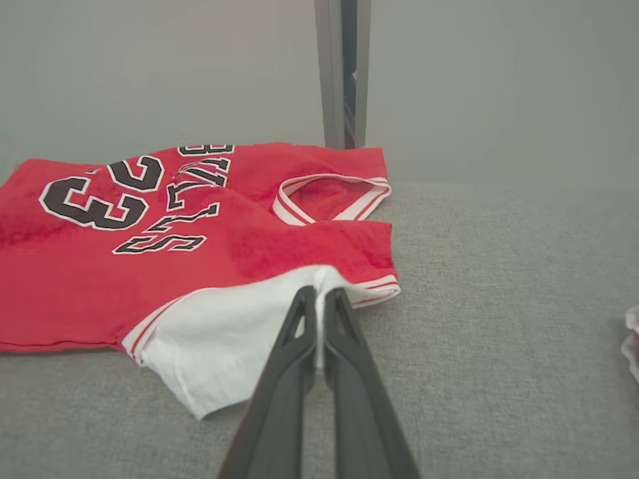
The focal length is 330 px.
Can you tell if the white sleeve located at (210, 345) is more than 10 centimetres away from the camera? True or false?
true

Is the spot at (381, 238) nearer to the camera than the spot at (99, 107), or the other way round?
the spot at (381, 238)

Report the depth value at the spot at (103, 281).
about 20.9 centimetres

